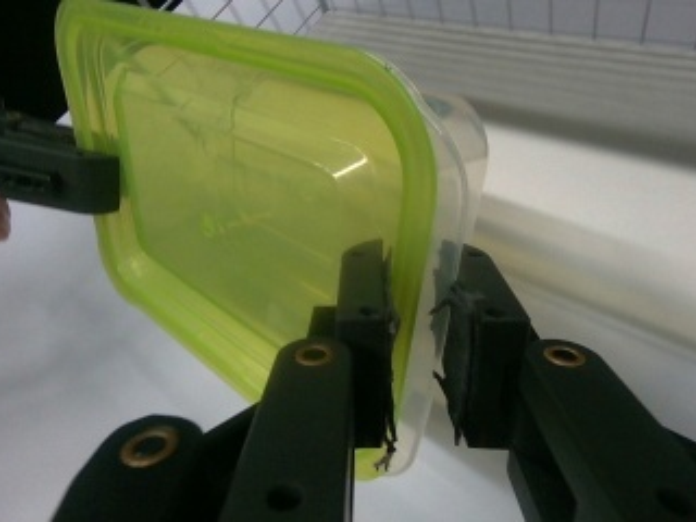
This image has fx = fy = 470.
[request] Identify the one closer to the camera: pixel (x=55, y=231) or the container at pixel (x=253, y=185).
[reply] Going with the container at pixel (x=253, y=185).
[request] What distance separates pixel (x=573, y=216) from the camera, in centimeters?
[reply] The camera is 21.4 cm from pixel (x=573, y=216).
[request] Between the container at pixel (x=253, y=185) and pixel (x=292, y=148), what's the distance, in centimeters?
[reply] Somewhere around 2.7 cm.
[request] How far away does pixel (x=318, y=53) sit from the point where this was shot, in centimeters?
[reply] I'd say 9.4 cm.
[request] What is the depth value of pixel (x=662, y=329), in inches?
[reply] 7.1 in.
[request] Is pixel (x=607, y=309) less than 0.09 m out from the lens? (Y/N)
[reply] N
